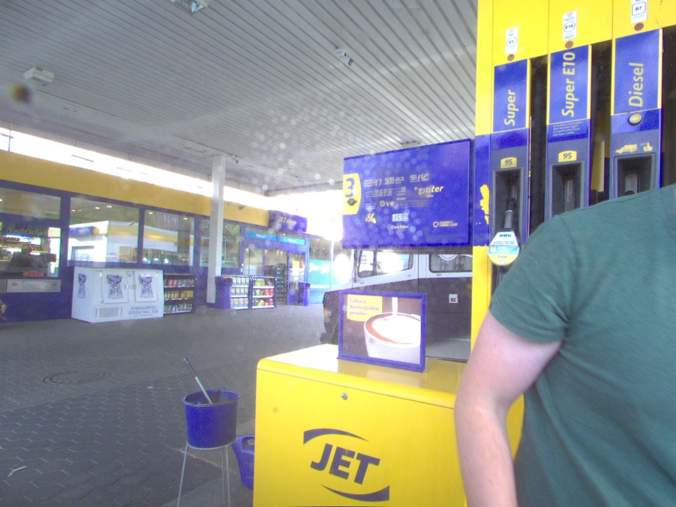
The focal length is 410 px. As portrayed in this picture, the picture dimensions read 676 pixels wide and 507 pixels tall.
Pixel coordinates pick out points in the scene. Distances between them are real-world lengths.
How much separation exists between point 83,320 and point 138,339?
253cm

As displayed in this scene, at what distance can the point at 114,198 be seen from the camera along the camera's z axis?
10583 millimetres

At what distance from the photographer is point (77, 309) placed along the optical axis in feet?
31.7

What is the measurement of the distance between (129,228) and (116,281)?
728 centimetres

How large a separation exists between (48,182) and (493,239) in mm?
10794

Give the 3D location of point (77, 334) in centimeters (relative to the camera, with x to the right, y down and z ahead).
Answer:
(-502, 151, 799)

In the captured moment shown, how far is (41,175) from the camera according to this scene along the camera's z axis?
921 centimetres

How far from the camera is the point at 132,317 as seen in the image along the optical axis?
1008cm

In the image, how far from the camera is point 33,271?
30.2ft

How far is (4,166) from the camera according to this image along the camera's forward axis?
866 cm

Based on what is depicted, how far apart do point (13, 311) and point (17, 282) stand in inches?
24.0

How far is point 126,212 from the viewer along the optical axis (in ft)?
41.9

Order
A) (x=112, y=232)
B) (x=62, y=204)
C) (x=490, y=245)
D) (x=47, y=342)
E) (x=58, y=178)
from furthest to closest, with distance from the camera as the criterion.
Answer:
1. (x=112, y=232)
2. (x=62, y=204)
3. (x=58, y=178)
4. (x=47, y=342)
5. (x=490, y=245)

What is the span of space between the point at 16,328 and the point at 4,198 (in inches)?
187

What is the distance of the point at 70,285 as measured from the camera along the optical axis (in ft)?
32.1

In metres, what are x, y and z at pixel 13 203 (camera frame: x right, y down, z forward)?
(-9.20, -1.37, 11.79)

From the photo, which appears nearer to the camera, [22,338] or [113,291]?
[22,338]

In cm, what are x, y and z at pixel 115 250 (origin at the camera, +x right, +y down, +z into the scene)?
(-831, -11, 1557)

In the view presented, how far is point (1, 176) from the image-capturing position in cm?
861

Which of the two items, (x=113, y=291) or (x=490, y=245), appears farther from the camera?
(x=113, y=291)

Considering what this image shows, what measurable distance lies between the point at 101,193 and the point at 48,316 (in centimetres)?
304

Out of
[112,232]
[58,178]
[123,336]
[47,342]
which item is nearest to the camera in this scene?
[47,342]

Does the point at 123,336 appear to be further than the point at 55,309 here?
No
